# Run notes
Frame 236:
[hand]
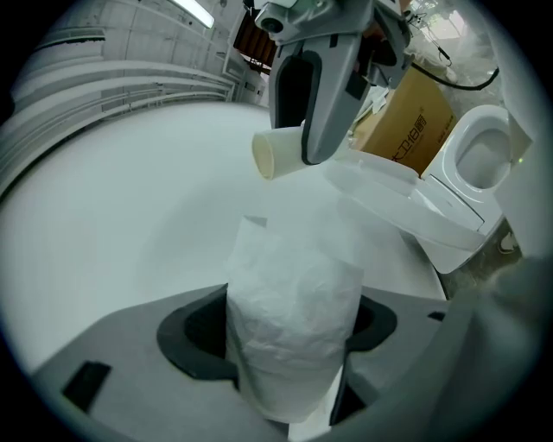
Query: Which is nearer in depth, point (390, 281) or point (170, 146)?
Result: Point (390, 281).
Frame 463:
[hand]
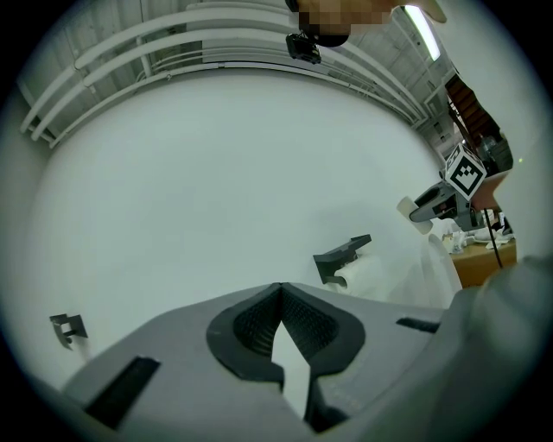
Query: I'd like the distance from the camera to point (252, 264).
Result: 0.343m.
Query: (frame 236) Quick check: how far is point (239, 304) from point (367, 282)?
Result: 0.306m.
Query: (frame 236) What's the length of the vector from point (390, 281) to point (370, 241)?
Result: 0.137m.
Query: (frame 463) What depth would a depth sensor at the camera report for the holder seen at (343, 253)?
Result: 0.311m.
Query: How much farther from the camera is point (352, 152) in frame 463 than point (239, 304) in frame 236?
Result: 0.477m.
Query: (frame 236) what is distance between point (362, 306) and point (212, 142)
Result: 0.699m.
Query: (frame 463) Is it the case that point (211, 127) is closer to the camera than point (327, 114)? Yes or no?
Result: Yes.
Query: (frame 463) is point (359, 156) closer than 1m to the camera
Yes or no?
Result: Yes.
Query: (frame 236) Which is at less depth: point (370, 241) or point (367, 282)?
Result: Point (367, 282).
